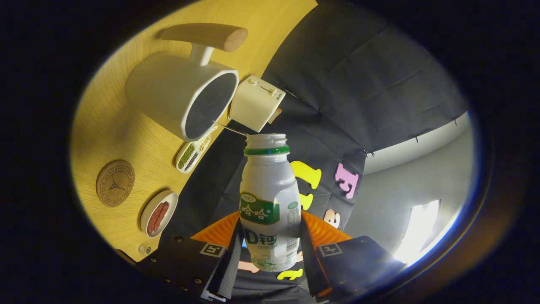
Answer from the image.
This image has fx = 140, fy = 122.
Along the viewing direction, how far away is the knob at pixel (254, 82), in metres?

0.567

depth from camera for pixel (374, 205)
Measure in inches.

77.4

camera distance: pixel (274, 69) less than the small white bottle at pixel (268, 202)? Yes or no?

No.

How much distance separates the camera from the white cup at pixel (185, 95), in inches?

3.1

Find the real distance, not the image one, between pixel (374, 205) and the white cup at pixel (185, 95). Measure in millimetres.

2965

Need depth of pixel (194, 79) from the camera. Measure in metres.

0.079

